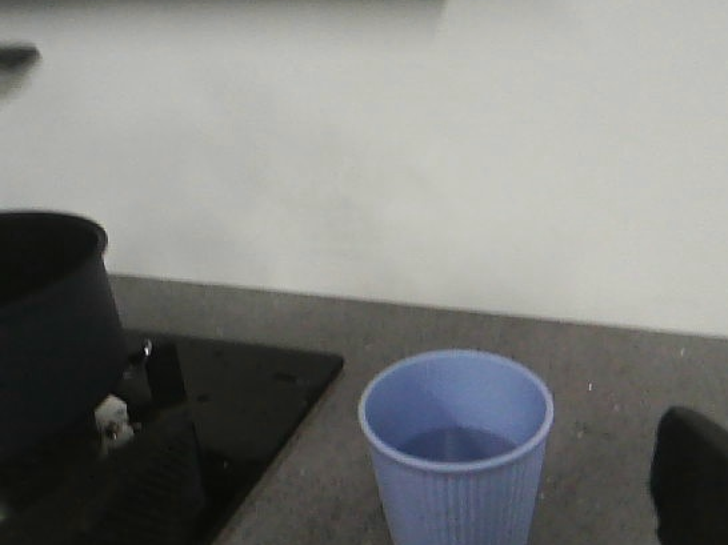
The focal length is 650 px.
> offset fingertips→the pale ribbed cup, gripper frame, all three axes
Looks like 1.2 cm right, 10.3 cm down and 10.8 cm forward.
> Distance from the jaw tips to the pot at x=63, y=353 along the approach axis?
19.4 cm along the approach axis.
